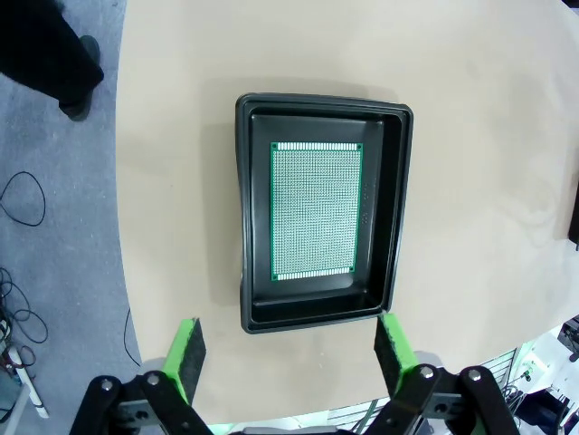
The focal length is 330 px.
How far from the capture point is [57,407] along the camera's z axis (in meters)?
1.204

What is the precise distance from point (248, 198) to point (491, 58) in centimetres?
30.4

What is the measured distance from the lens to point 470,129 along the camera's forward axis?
11.62 inches

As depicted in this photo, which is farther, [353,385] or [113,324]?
[113,324]

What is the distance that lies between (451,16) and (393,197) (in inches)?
7.94

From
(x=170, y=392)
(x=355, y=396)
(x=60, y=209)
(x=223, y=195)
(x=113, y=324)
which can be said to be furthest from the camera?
(x=113, y=324)

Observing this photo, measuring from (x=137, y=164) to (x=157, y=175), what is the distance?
0.061 ft

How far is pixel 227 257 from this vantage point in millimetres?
268

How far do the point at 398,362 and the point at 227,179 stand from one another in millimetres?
189

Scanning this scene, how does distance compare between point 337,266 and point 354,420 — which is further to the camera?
point 354,420

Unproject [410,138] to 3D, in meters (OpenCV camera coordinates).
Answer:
(0.095, -0.066, 0.240)

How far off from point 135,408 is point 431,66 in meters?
0.330

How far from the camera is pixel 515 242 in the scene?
0.364 metres

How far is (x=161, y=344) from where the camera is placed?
276mm

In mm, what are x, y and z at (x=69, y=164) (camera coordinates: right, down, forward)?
(-772, -201, 950)

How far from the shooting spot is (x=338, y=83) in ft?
0.817

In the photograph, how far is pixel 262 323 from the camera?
0.263 meters

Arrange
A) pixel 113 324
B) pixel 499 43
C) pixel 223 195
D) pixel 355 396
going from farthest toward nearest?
pixel 113 324
pixel 355 396
pixel 499 43
pixel 223 195

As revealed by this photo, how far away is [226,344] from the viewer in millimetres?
292

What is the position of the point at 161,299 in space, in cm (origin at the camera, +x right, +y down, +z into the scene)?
(-11.1, 6.7, 26.3)

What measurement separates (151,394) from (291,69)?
234 mm

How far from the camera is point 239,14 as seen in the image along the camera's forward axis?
213 millimetres

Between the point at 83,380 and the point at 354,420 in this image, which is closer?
the point at 354,420
